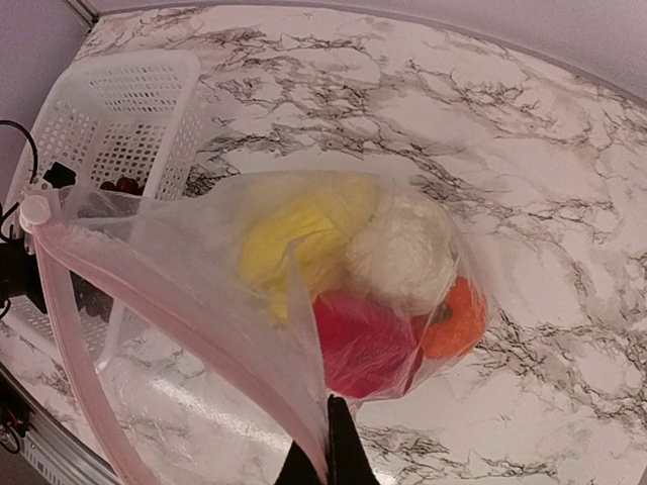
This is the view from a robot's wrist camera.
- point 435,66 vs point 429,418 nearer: Point 429,418.
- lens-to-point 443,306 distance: 27.2cm.
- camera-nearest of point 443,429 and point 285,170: Point 443,429.
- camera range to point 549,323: 30.1cm.
